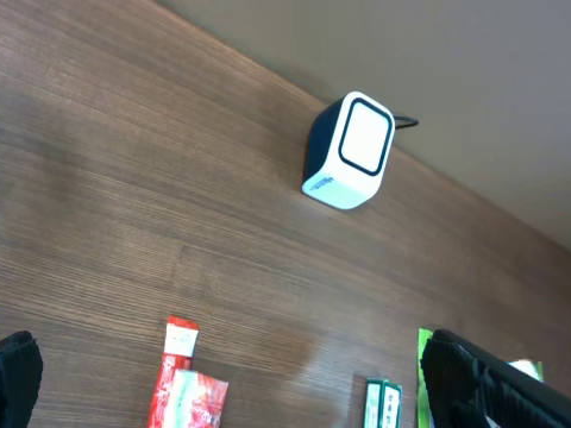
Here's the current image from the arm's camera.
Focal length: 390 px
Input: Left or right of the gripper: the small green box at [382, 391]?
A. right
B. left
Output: A
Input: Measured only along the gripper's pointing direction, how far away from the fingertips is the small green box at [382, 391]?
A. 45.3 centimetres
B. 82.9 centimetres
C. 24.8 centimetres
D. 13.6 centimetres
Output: C
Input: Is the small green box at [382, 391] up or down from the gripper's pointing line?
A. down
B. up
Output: A
